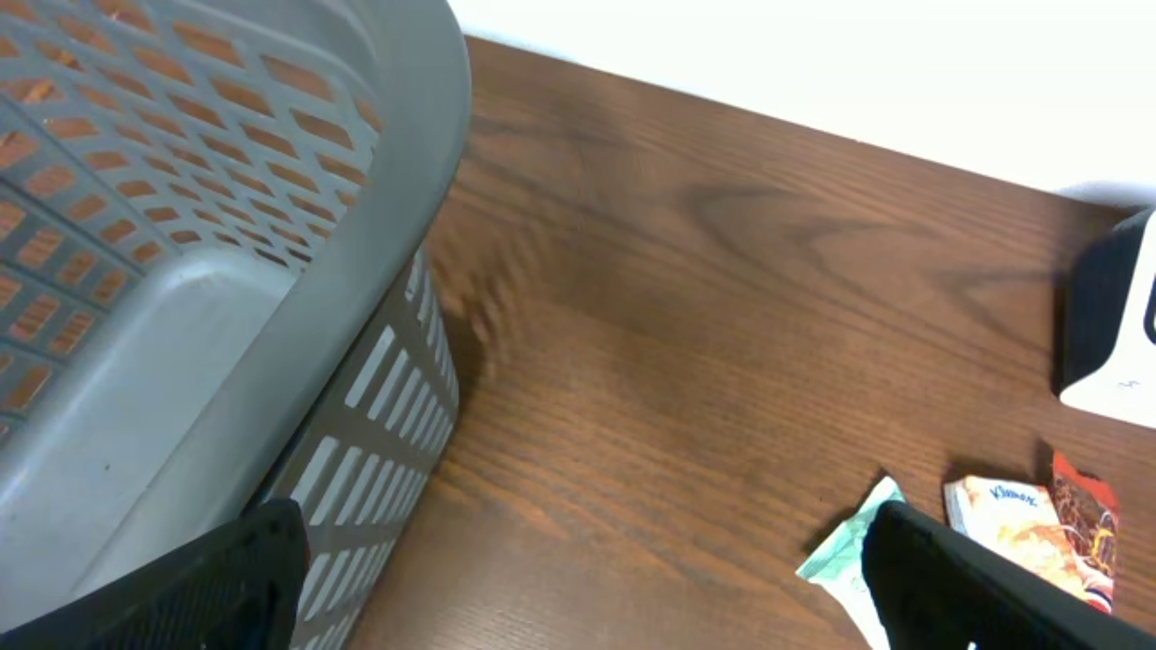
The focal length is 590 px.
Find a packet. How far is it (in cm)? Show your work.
Position in the image: (1081, 495)
Edge pixels: (1077, 472), (1112, 603)
Apparent size = √((1112 - 1077)² + (603 - 472)²) = 136 px
True size ≈ 7.4 cm
Distance from the camera = focal length · true size / apparent size = 590 · 7.4 / 136 = 32.1 cm
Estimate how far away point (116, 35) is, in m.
0.22
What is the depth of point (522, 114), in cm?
46.5
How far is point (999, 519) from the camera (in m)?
0.33
